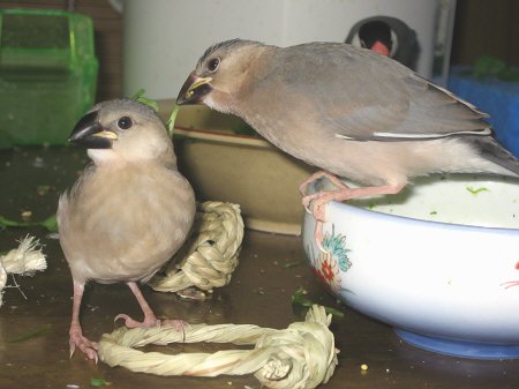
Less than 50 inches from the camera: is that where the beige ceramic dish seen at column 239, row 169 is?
Yes
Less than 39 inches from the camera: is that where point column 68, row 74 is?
Yes
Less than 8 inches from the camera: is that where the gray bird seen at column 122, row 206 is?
No
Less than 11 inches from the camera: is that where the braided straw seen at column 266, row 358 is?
No
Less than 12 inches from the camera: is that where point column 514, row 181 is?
No
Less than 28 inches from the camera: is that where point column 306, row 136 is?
Yes
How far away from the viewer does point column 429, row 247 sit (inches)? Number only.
17.5
